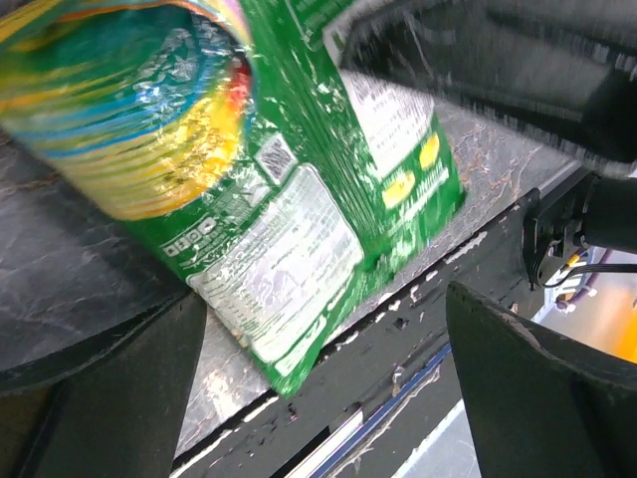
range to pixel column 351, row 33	4.1 inches
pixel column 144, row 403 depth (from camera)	4.0 inches
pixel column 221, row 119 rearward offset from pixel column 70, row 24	0.8 inches
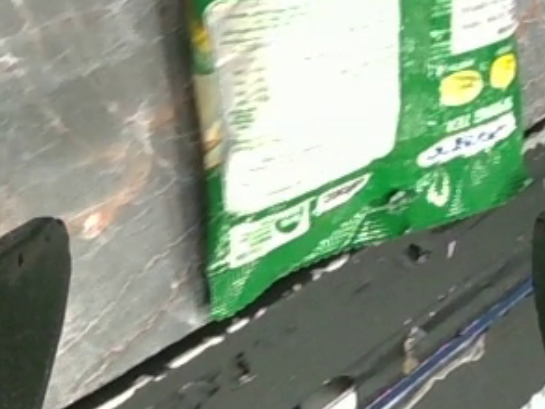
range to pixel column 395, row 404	11.5 inches
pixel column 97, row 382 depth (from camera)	8.5 inches
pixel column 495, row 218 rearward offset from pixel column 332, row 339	1.7 inches
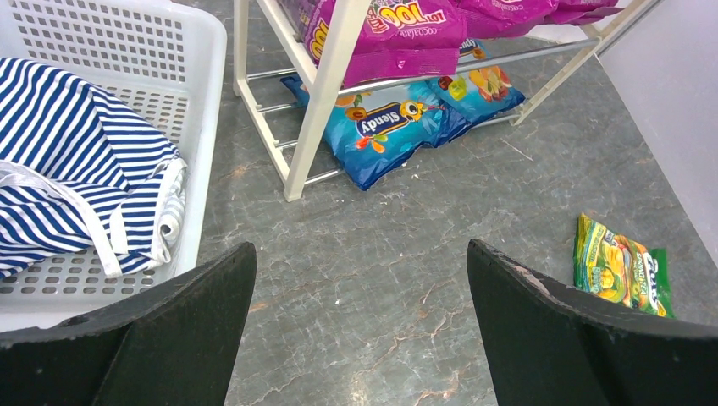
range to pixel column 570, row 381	2.9 inches
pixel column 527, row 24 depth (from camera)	14.8 inches
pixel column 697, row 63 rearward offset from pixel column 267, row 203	11.0 inches
